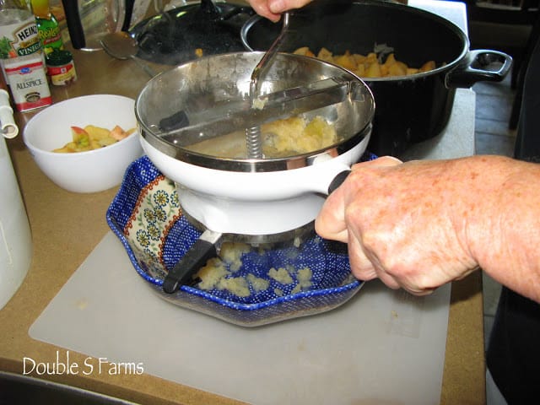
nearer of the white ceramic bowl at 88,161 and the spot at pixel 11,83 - The white ceramic bowl at 88,161.
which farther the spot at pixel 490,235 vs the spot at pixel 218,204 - The spot at pixel 218,204.
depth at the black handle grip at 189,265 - 28.3 inches.
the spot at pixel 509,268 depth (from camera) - 23.5 inches.
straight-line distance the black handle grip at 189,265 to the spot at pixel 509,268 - 11.6 inches.
